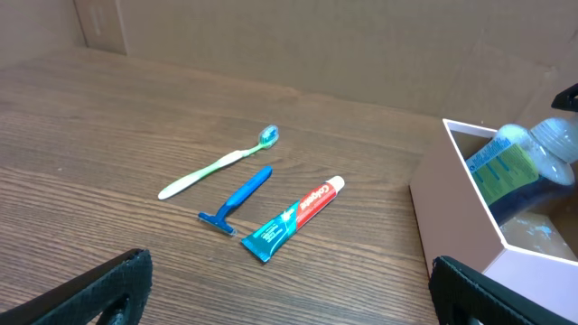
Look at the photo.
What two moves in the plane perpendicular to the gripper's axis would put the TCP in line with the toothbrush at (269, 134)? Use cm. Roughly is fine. 3 centimeters left, then 7 centimeters down
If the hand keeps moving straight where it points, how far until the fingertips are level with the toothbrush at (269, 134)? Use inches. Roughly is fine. 13 inches
